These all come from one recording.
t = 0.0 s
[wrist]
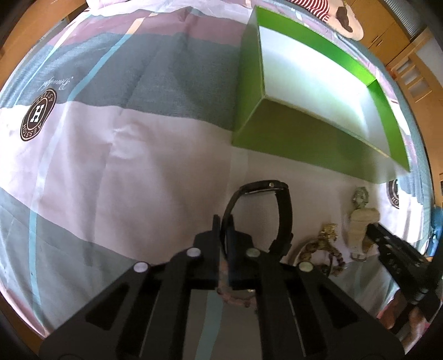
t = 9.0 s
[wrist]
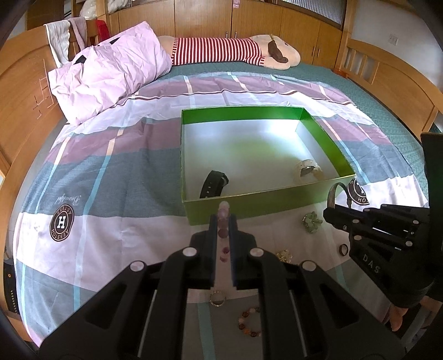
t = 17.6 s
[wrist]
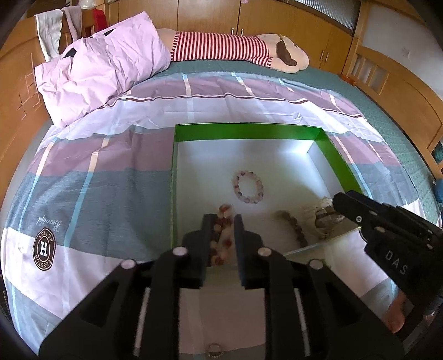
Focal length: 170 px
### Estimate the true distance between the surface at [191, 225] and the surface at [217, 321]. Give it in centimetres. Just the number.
13.7

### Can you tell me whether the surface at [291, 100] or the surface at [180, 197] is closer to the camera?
surface at [180, 197]

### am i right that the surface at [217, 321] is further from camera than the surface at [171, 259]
yes

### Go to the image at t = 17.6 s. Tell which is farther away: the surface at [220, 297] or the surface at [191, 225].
surface at [191, 225]

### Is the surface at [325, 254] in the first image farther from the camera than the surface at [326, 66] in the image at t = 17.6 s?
no

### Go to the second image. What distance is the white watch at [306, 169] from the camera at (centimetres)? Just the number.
27.8

